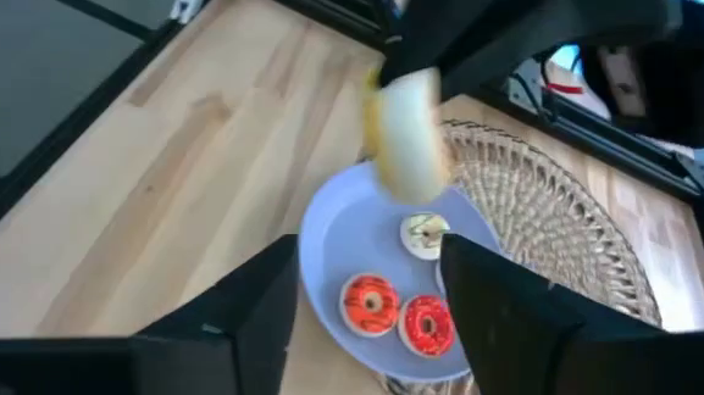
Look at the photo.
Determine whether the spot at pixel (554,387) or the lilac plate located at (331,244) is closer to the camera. the spot at pixel (554,387)
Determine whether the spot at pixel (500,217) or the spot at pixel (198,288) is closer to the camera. the spot at pixel (198,288)
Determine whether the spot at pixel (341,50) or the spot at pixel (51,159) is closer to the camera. the spot at pixel (51,159)
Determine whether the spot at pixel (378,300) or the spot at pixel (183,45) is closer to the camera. the spot at pixel (378,300)
